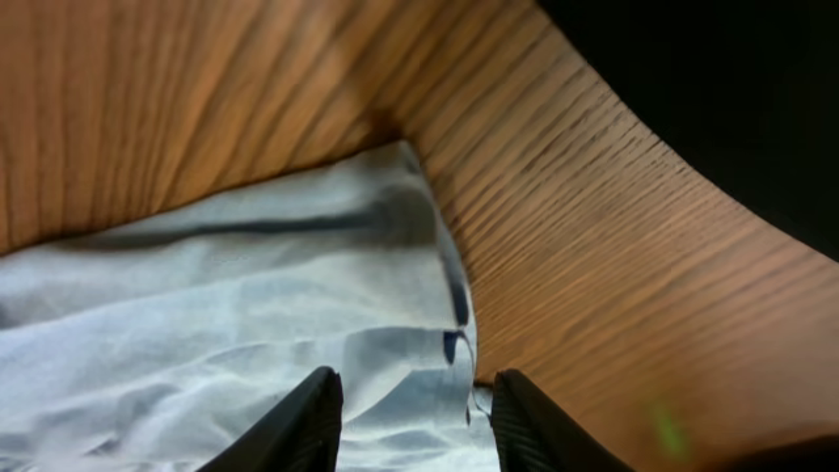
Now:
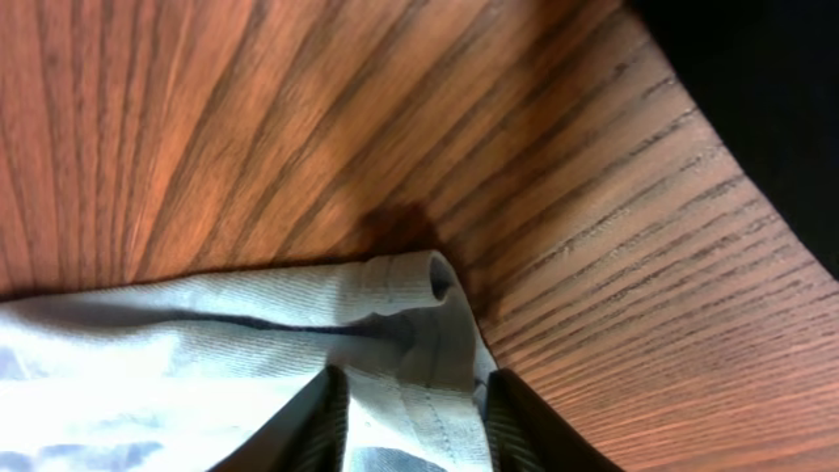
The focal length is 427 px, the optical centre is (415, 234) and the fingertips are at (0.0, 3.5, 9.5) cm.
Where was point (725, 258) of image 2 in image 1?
[589, 126]
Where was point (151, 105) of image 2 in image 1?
[195, 48]
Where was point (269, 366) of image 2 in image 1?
[283, 259]
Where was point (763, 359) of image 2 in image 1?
[629, 204]
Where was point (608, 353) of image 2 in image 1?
[530, 217]
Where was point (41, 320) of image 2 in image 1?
[79, 250]
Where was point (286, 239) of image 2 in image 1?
[293, 150]
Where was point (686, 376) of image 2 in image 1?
[584, 229]
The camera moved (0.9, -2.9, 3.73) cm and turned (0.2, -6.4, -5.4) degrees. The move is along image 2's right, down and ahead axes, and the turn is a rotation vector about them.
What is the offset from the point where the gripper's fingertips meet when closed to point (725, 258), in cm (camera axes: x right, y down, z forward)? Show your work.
Same point in image 1: (589, 126)
Lens distortion: small
With the camera's turn undone = (589, 126) rotated by (-0.2, 6.4, 5.4) degrees = (657, 142)
Parallax in y = 142 - 258 = -116 px
Pixels from centre = 142 - 234 = -92 px
Depth = (focal length · move down - pixels from centre · move ahead) / parallax = (427 · (-2.9) - (-92) · 3.73) / (-116) = (-1238.3 - (-343.16)) / (-116) = -895.14 / (-116) = 7.7 cm
Right of the camera = (x - centre x) · depth / focal length = (725 - 415) · 7.7 / 427 = 5.6 cm
Down from the camera = (y - centre y) · depth / focal length = (258 - 234) · 7.7 / 427 = 0.4 cm
Offset = (right, down, depth) - fingertips = (5.6, 0.4, 7.7) - (0.0, 3.5, 9.5) = (5.6, -3.1, -1.8) cm
Is that point where the fingertips would close? no
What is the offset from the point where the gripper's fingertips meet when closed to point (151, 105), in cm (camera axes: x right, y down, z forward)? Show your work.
Same point in image 1: (195, 48)
Lens distortion: small
With the camera's turn undone = (195, 48) rotated by (-0.2, 6.4, 5.4) degrees = (270, 42)
Parallax in x = 270 - 151 = 119 px
Pixels from centre = 270 - 415 = -145 px
Depth = (focal length · move right - pixels from centre · move ahead) / parallax = (427 · 0.9 - (-145) · 3.73) / 119 = (384.3 - (-540.85)) / 119 = 925.15 / 119 = 7.8 cm
Right of the camera = (x - centre x) · depth / focal length = (151 - 415) · 7.8 / 427 = -4.8 cm
Down from the camera = (y - centre y) · depth / focal length = (105 - 234) · 7.8 / 427 = -2.4 cm
Offset = (right, down, depth) - fingertips = (-4.8, -2.4, 7.8) - (0.0, 3.5, 9.5) = (-4.8, -5.9, -1.7) cm
Is that point where the fingertips would close? no
